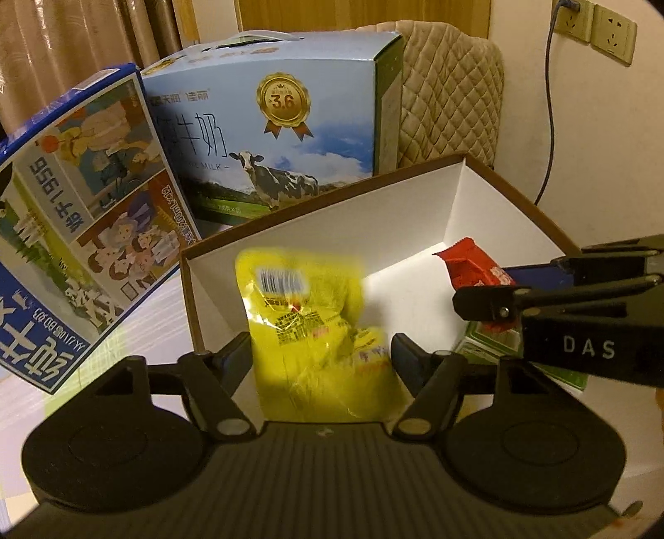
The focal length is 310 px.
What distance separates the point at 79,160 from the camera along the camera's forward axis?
0.181m

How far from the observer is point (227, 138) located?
261mm

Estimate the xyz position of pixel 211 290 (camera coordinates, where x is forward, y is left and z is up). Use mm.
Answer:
(219, 84, -19)

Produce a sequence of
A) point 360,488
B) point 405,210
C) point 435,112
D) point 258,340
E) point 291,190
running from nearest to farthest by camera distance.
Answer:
point 360,488, point 258,340, point 405,210, point 291,190, point 435,112

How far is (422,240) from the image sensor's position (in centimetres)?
30.3

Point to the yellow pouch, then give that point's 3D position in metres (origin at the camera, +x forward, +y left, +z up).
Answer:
(316, 331), at (0.142, 0.004, -0.032)

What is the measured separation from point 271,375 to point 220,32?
484 mm

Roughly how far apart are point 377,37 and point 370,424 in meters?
0.277

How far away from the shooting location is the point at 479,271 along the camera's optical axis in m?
0.152

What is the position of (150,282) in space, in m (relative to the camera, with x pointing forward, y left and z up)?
(0.304, 0.193, -0.021)

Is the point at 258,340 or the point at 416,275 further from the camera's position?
the point at 416,275

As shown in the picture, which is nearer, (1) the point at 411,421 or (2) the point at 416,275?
(1) the point at 411,421

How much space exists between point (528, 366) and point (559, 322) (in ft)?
0.058

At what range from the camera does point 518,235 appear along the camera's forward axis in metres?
0.219

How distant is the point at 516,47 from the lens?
41.2 centimetres

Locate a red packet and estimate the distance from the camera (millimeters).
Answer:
(469, 265), 154 millimeters

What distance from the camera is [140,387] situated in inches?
2.71

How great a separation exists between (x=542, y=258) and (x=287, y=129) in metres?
0.229

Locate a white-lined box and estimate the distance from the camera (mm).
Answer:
(448,199), 275 mm

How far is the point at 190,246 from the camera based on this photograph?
18.6 centimetres
